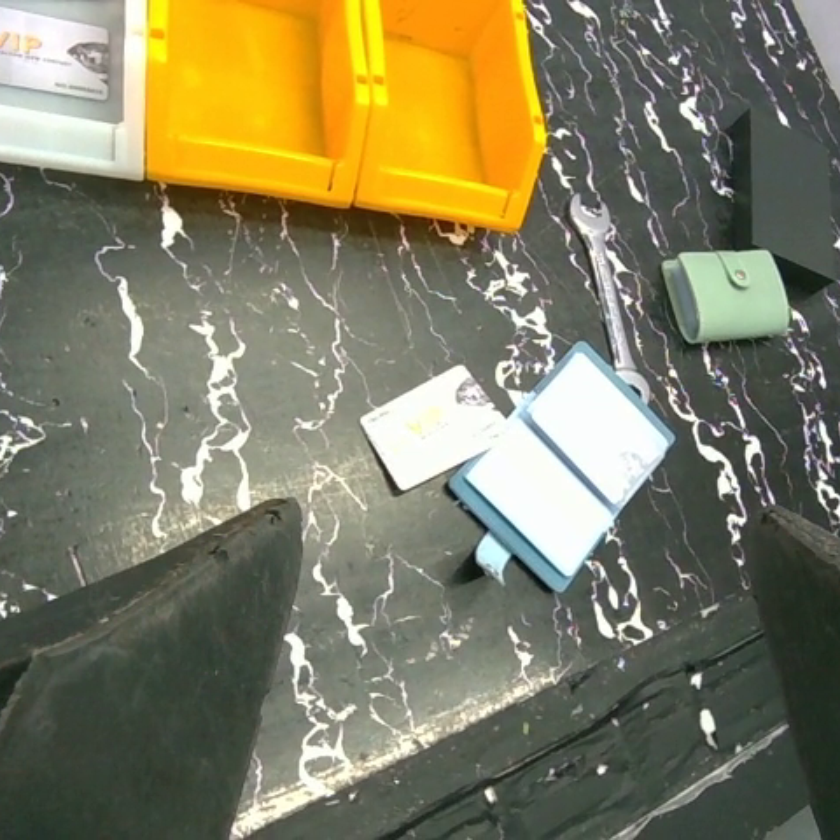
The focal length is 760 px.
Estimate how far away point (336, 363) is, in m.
0.479
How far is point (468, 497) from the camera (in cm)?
48.3
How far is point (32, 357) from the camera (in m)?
0.402
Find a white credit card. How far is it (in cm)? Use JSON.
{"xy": [436, 427], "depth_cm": 49.3}
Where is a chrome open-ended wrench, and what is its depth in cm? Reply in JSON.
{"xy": [592, 219], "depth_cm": 61.4}
